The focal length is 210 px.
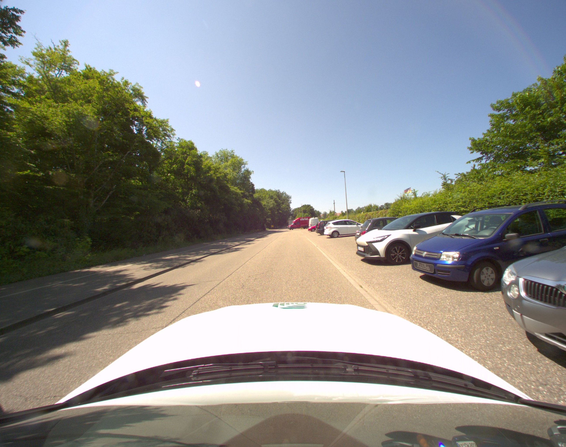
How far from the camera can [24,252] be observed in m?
8.73

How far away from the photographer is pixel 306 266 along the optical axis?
7.36 m

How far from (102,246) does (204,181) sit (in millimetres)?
17103

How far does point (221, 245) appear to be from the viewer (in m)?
18.2

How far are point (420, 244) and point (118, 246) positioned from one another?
1572cm

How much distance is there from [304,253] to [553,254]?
28.4ft

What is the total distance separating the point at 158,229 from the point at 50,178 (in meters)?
8.20

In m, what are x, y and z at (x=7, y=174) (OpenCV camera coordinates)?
(-12.74, -2.12, 9.64)

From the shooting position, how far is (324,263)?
786 centimetres

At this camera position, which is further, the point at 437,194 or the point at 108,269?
the point at 437,194

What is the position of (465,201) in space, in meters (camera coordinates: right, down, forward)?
(8.61, -0.97, 10.21)

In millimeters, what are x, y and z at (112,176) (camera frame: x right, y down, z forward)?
(-11805, -3072, 14335)

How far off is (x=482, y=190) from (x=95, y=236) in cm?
2044

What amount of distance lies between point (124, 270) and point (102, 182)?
841 centimetres

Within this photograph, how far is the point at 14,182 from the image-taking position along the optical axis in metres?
9.86

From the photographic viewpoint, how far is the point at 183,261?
33.5ft

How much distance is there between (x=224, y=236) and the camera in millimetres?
29731

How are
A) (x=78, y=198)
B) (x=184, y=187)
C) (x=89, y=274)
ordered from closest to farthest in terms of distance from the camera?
(x=89, y=274) < (x=78, y=198) < (x=184, y=187)

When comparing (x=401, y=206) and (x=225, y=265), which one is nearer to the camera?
(x=225, y=265)

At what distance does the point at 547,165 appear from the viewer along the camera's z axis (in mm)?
7594

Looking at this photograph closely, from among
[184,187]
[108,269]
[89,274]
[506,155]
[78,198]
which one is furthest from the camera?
[184,187]

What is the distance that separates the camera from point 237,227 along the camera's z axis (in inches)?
1564

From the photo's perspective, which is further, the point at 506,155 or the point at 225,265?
the point at 506,155
